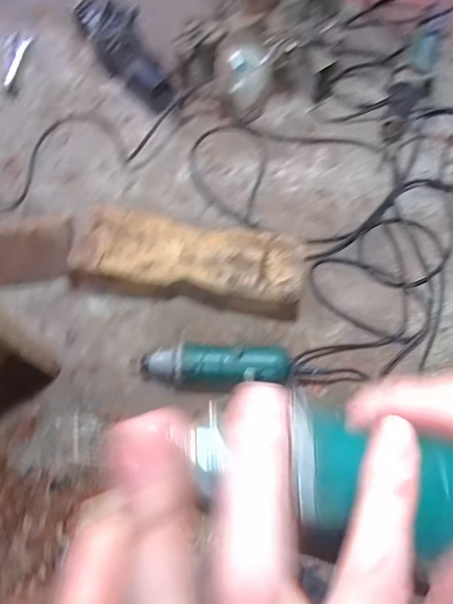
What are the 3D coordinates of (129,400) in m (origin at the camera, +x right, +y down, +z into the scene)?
(-0.133, 0.136, 0.617)

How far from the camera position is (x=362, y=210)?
758 mm

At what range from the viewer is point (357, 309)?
68.5 cm

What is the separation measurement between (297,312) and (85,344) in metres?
0.31

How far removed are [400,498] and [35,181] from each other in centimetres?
81.0

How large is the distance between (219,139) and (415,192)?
1.196ft

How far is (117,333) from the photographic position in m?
0.66

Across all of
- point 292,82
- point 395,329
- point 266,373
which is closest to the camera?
point 266,373

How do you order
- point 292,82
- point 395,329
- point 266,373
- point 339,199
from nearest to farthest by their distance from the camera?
point 266,373 < point 395,329 < point 339,199 < point 292,82

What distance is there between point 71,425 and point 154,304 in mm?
204

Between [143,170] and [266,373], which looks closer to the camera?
[266,373]

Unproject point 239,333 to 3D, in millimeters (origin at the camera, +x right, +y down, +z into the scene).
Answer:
(18, 47, 658)

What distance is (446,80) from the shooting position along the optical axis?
866mm

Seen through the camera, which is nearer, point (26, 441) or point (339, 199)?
point (26, 441)

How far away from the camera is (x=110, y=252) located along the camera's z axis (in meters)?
0.63

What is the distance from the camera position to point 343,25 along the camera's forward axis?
3.032 feet

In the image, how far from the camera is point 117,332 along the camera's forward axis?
65.8 centimetres

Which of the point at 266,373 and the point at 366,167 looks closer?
the point at 266,373

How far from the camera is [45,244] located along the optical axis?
2.269 feet

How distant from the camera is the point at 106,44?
83.0 cm

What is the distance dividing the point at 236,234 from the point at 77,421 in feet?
1.10

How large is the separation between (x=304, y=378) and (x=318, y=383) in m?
0.02

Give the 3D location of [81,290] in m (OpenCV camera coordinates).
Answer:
(-0.222, -0.017, 0.682)
